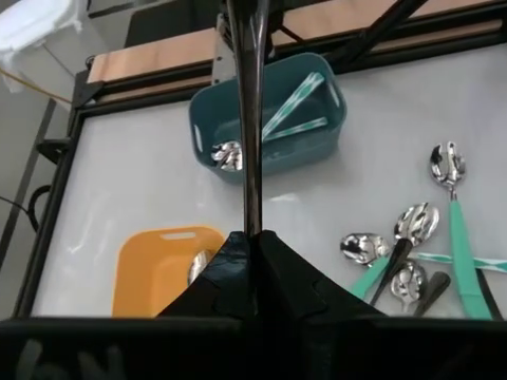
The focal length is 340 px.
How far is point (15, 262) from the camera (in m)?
1.73
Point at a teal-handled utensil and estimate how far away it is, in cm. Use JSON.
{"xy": [448, 167], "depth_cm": 41.5}
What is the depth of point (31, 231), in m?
1.79
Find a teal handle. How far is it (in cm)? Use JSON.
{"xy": [473, 302], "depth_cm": 34.9}
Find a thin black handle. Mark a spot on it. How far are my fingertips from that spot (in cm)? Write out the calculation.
Where the fingertips would meet: at (246, 252), depth: about 11.0 cm
Thin black handle: at (438, 283), depth: about 36.4 cm
Forward = object depth - fingertip depth = 36.4 - 11.0 = 25.4 cm
Right of the fingertips: about 23.0 cm
Down from the fingertips: about 7.8 cm
Total distance = sqrt(forward^2 + right^2 + down^2) = sqrt(25.4^2 + 23.0^2 + 7.8^2) = 35.1 cm
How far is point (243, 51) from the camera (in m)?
0.11
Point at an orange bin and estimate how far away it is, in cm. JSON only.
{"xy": [160, 251], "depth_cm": 46.7}
